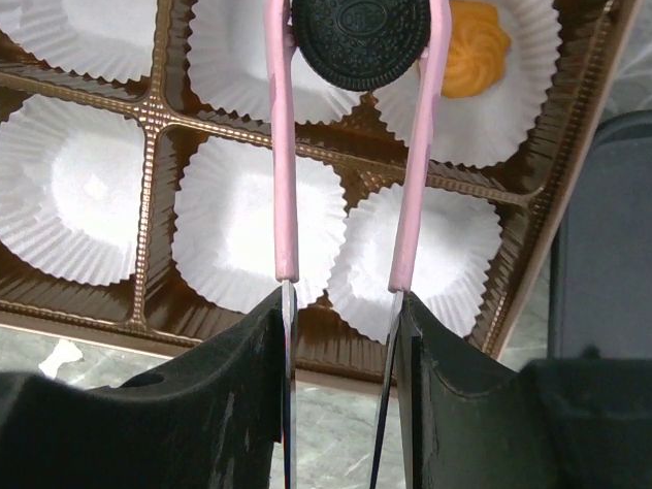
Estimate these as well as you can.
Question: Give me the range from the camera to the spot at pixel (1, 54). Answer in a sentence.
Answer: It's 0.191 meters away.

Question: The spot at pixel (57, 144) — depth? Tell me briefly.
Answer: Around 0.221 meters.

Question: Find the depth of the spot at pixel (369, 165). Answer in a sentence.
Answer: The camera is 0.181 meters from the spot at pixel (369, 165).

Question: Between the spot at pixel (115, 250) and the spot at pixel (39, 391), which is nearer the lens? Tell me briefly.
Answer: the spot at pixel (39, 391)

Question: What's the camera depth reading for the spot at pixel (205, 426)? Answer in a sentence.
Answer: It's 0.065 meters away.

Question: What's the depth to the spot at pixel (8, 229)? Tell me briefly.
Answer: About 0.222 meters from the camera.

